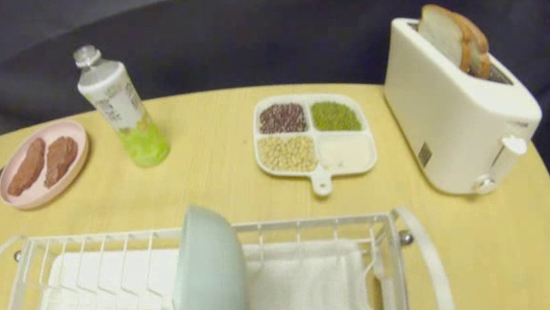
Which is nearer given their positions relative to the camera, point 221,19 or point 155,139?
point 155,139

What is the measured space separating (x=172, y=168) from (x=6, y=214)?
1.093ft

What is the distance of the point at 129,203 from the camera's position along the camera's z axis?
38.4cm

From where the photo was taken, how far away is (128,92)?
334 millimetres

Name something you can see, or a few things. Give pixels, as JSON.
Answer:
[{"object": "dish rack", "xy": [394, 297]}]

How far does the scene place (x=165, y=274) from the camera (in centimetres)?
29.6

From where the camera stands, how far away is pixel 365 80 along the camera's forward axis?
0.624m

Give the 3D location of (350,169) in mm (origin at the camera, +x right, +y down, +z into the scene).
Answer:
(100, 18, 399)

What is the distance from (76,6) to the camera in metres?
0.423

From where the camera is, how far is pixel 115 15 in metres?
0.464

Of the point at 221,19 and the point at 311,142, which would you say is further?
the point at 221,19

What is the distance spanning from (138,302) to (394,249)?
270 millimetres

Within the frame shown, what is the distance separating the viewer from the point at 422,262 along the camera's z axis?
1.028ft

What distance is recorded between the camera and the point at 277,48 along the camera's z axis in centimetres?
56.7

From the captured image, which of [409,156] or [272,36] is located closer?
[409,156]

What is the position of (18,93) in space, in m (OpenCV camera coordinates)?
(-0.554, -0.210, 0.525)

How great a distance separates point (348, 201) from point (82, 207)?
371mm

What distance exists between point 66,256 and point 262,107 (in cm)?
39.6
